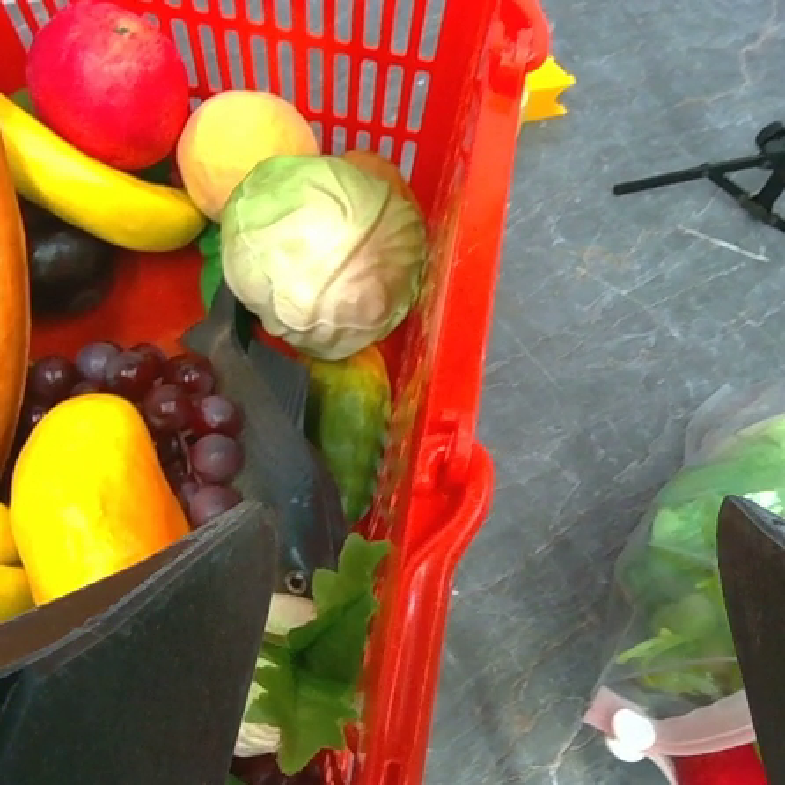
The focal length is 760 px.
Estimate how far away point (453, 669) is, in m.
0.404
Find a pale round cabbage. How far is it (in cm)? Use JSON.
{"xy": [319, 229], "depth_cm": 32.7}
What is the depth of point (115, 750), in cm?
8.7
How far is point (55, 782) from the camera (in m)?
0.076
